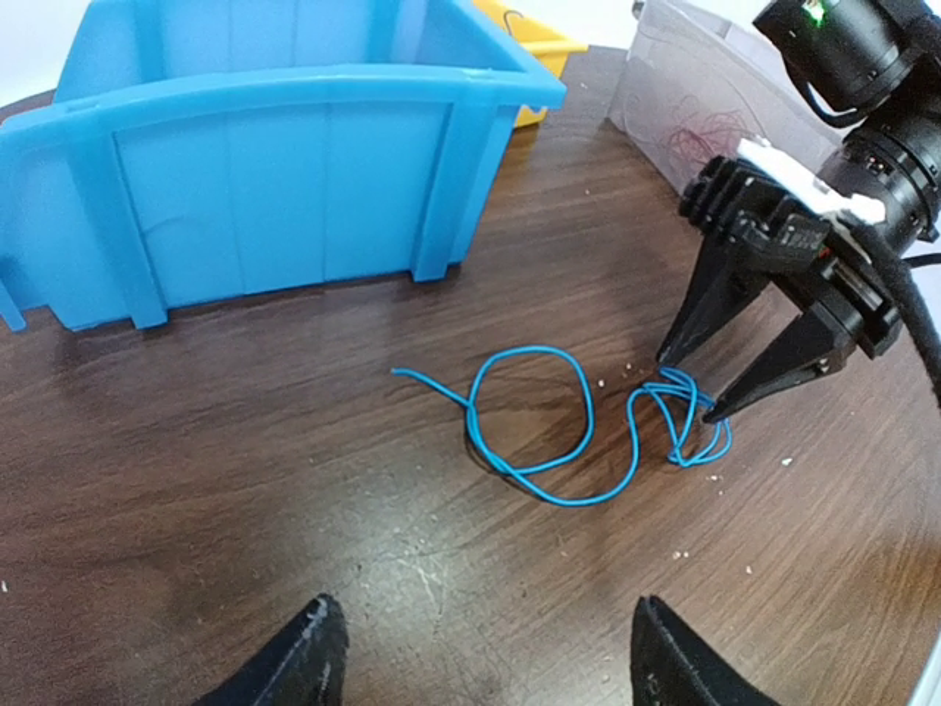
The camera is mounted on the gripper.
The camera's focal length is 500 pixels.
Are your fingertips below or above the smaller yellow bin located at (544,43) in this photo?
below
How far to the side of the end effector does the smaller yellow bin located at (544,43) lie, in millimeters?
right 39 millimeters
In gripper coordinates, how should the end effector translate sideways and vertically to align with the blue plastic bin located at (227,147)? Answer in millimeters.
left 90 millimeters; up 97 millimeters
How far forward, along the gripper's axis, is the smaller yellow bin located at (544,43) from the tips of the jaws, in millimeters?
approx. 296 millimeters
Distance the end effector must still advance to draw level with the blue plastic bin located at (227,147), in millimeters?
approx. 98 millimeters
